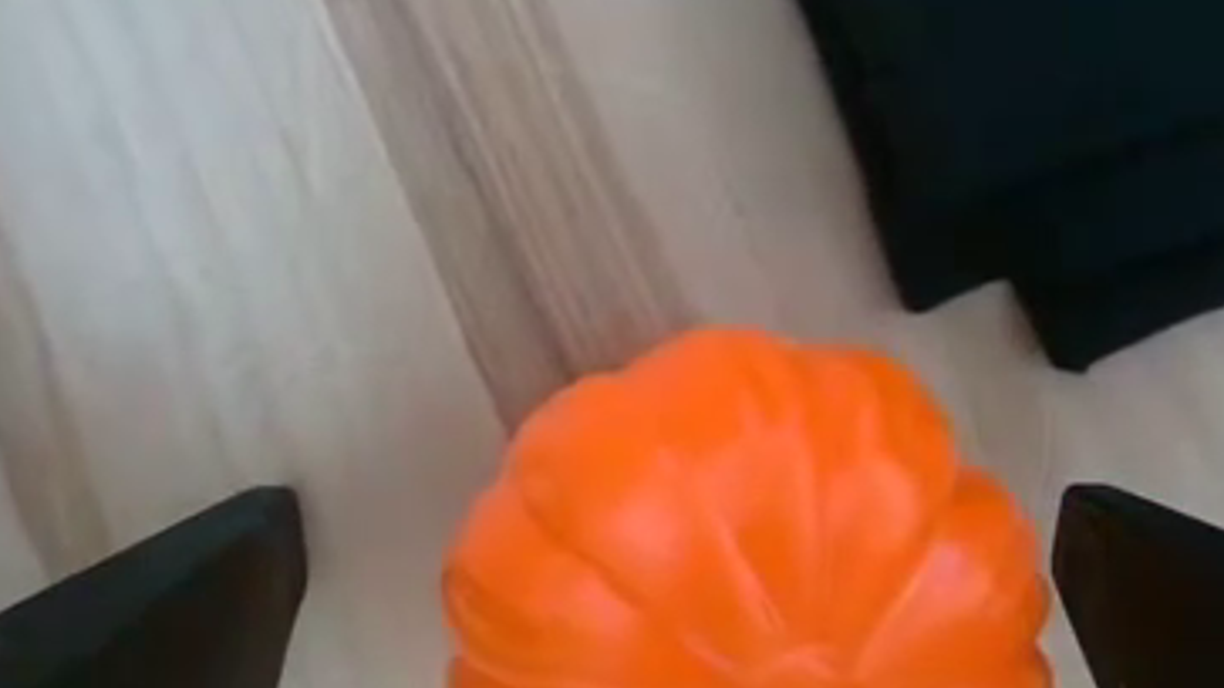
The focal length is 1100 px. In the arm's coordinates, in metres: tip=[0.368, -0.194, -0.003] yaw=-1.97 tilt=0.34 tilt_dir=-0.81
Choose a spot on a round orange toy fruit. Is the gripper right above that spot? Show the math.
Round orange toy fruit: at (746, 595)
Where the gripper would land: (686, 545)
Error right in the image ~ -0.003 m
Error up in the image ~ 0.003 m
Image right, in the arm's axes = (cos(yaw), sin(yaw)) = (cos(-1.97), sin(-1.97)) = (-0.389, -0.921)
Image up, in the arm's axes = (-sin(yaw), cos(yaw)) = (0.921, -0.389)
Move = error right * image right + error up * image up = -0.003 * (-0.389, -0.921) + 0.003 * (0.921, -0.389) = (0.004, 0.002) m
Goal = tip + move = (0.368, -0.194) + (0.004, 0.002) = (0.372, -0.192) m
Length of the move = sqrt(0.004**2 + 0.002**2) = 0.004 m
Lined up (within 0.02 m)? 0.004 < 0.02, so yes
